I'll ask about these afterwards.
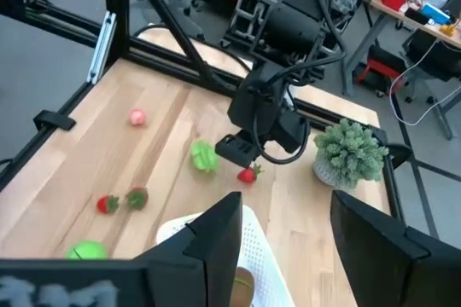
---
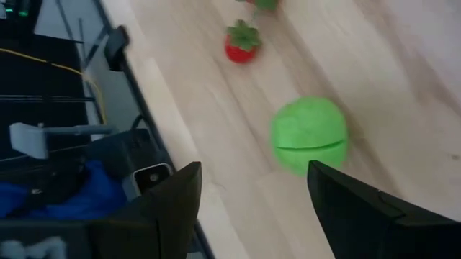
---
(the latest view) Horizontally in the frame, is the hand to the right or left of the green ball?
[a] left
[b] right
[a] left

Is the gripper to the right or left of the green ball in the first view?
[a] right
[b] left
[a] right

